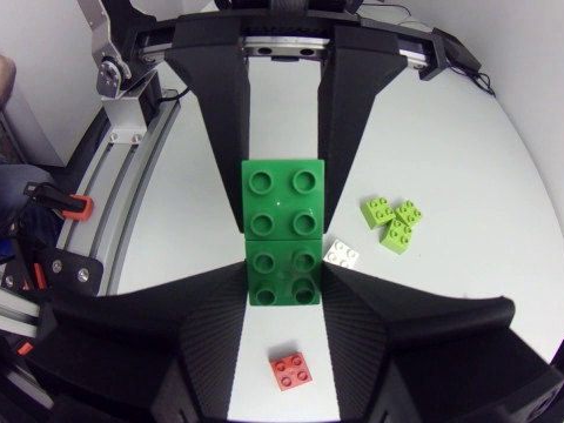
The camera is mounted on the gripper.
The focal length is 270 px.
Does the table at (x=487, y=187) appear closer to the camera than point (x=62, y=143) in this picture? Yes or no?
yes
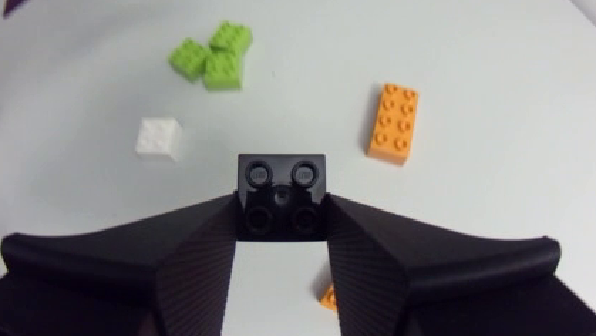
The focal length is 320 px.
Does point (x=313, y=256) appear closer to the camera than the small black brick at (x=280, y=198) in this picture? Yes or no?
no
